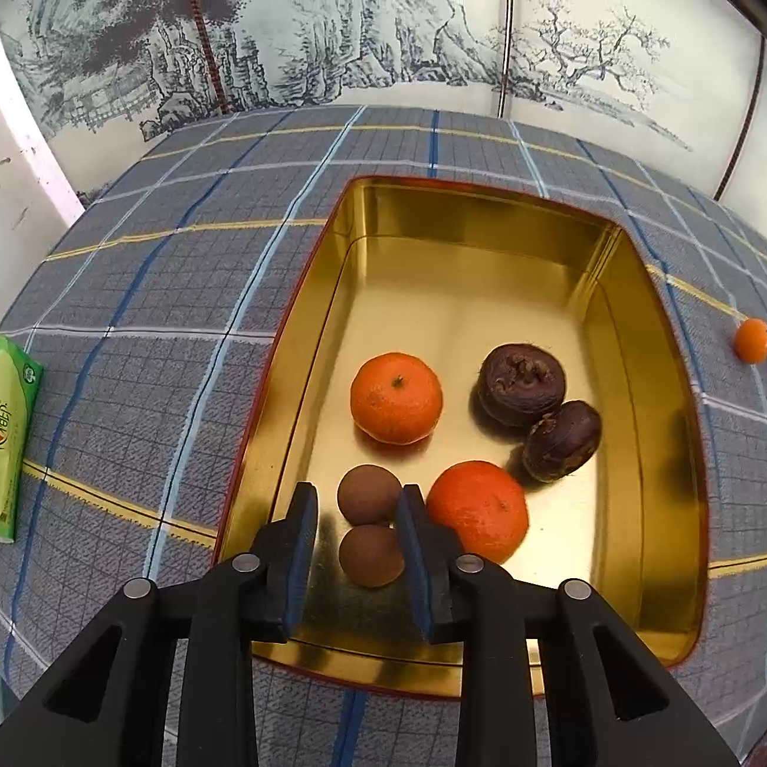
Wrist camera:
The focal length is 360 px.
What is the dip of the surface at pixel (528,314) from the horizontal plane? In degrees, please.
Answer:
2°
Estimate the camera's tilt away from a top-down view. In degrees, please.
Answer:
30°
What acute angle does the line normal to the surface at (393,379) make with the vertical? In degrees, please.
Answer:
2°
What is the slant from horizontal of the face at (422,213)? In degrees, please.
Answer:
89°
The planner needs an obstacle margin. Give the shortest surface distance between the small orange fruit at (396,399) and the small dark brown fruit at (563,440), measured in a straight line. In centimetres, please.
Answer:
4 centimeters
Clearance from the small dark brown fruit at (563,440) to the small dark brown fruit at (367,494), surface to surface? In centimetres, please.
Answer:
5 centimeters
